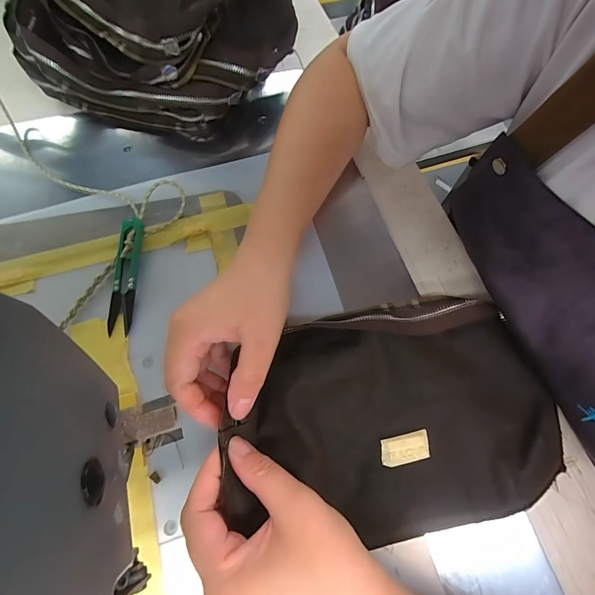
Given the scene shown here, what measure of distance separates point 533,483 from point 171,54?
45.1 centimetres

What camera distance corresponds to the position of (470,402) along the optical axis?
23.3 cm

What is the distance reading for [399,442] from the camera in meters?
0.225

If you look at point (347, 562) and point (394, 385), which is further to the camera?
point (394, 385)

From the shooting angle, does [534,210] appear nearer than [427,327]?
Yes

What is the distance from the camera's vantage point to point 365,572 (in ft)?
0.500

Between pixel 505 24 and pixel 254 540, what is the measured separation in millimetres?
332

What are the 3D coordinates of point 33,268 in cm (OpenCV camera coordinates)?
(-23.7, -2.6, 28.0)

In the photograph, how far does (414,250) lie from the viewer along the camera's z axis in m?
0.299

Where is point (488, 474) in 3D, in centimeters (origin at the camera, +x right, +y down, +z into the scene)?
(13.4, 12.4, 21.6)

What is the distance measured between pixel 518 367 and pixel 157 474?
0.923 ft

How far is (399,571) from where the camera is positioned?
0.665 ft

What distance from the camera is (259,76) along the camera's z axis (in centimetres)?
31.5

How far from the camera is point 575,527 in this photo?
8.59 inches

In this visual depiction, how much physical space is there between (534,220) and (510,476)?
0.178 metres

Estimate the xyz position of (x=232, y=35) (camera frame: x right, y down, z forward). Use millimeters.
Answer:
(-60, -243, 286)

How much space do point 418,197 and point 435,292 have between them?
11.0cm

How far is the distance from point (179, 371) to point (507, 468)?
23.3 centimetres

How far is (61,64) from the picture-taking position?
13.08 inches

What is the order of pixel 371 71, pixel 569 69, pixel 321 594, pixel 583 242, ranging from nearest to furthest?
pixel 321 594
pixel 569 69
pixel 583 242
pixel 371 71

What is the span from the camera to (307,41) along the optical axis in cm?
43.0

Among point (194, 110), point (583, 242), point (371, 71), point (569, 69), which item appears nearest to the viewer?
point (569, 69)

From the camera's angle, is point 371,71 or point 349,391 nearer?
point 349,391
